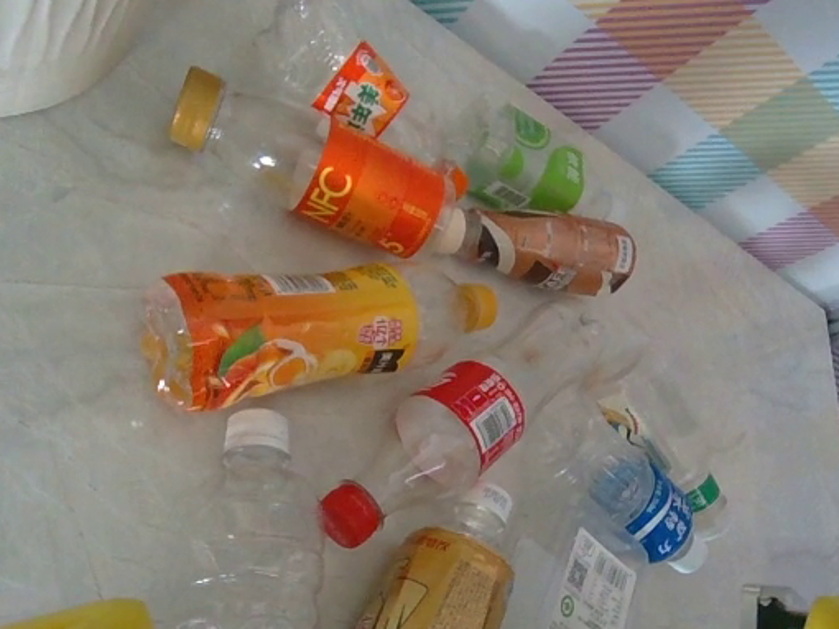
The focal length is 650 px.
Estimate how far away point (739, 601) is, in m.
0.577
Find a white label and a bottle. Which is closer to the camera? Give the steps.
White label: pixel (589, 616), depth ≈ 38.8 cm
Bottle: pixel (227, 340), depth ≈ 28.1 cm
Depths: 28.1 < 38.8
Closer to the camera: bottle
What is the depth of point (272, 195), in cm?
37.2
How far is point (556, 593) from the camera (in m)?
0.376
